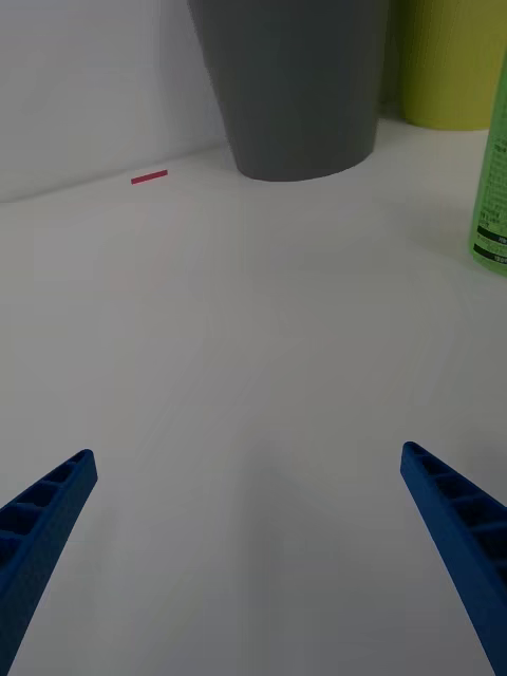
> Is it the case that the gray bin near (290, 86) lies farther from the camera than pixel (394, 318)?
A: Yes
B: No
A
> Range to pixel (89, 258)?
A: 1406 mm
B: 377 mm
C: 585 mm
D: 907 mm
B
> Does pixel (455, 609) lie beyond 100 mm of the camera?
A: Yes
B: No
A
